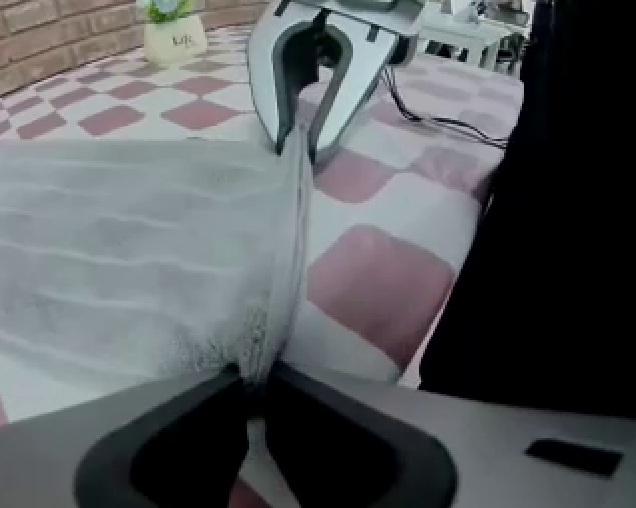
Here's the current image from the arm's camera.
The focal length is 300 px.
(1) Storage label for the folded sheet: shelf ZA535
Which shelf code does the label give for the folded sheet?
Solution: ZA535
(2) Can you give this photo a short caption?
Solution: Two grippers holding thin white material
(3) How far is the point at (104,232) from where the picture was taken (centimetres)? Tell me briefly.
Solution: About 15 cm from the camera.
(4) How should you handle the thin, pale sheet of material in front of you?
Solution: Grip it gently and keep it lightly stretched so it doesn't tear or crumple.
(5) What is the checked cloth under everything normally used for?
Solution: It is normally used to cover and protect a table.
